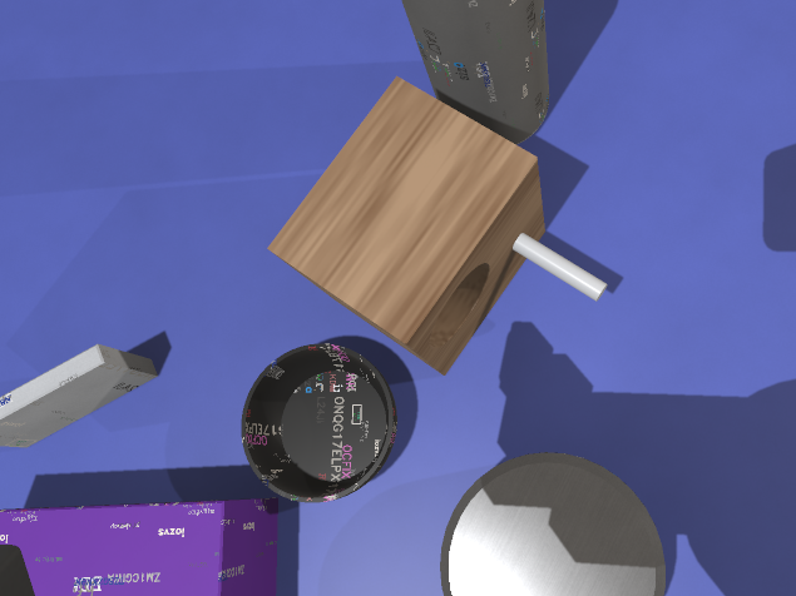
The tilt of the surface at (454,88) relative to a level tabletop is 90°.
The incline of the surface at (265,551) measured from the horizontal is 90°.
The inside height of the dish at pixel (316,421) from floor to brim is 2.3 centimetres.
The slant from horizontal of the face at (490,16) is 90°.
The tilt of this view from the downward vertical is 20°.
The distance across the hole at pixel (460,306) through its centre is 4.0 centimetres.
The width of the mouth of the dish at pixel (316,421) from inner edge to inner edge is 6.3 centimetres.
